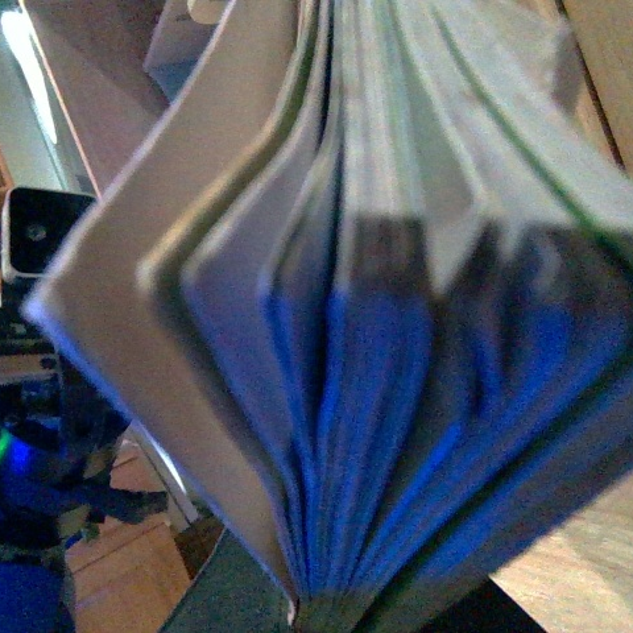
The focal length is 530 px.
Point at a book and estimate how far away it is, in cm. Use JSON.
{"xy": [392, 317], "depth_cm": 5.9}
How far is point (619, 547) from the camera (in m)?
0.29
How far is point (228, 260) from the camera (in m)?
0.06
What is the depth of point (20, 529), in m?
0.24
